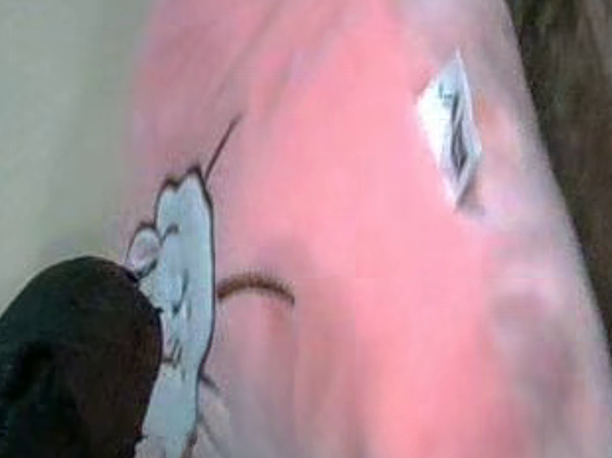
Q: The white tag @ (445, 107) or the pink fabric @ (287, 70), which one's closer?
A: The white tag
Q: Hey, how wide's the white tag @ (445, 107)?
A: About 1.0 cm
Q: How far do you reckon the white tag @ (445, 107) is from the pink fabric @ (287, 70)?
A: About 4.6 cm
